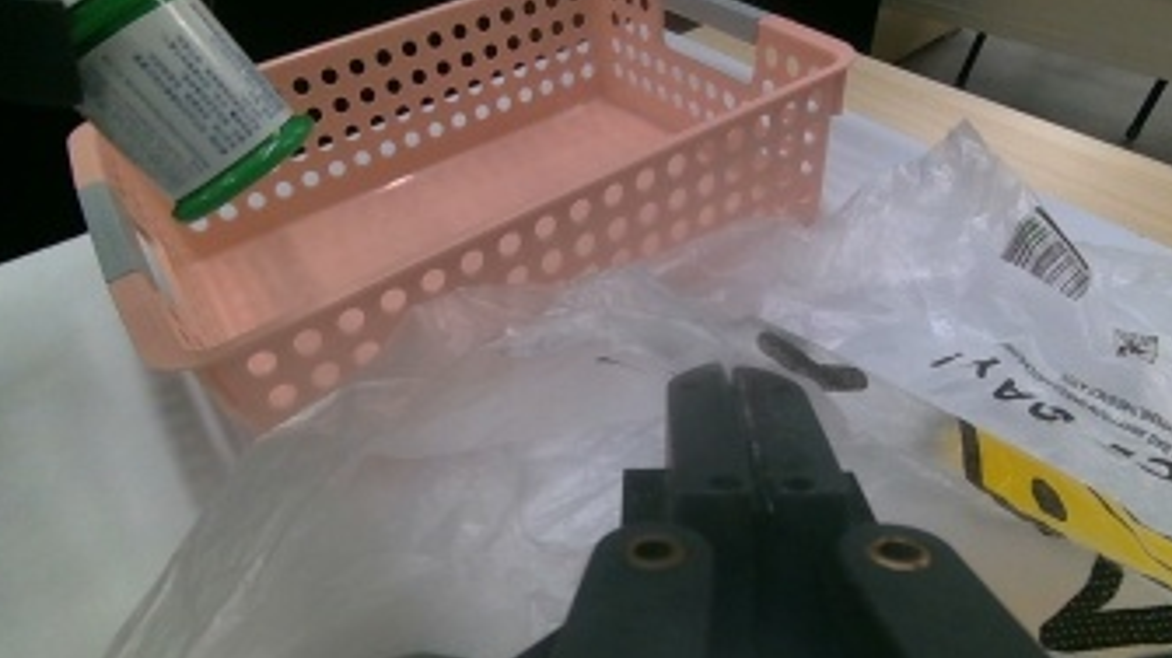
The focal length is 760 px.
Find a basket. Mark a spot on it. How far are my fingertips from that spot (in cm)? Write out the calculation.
Where the fingertips would meet: pixel (720, 428), depth ≈ 11.2 cm
Basket: pixel (498, 190), depth ≈ 42.9 cm
Ahead = object depth - fingertip depth = 42.9 - 11.2 = 31.7 cm
Right of the fingertips ≈ -10.0 cm
Down from the fingertips ≈ -11.6 cm
Distance = sqrt(ahead^2 + right^2 + down^2) = sqrt(31.7^2 + (-10.0)^2 + (-11.6)^2) = 35.2 cm
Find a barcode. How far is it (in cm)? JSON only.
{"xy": [1040, 250], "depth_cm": 29.0}
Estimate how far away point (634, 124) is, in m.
0.463
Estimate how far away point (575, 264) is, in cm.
29.4
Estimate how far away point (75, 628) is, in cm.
26.0
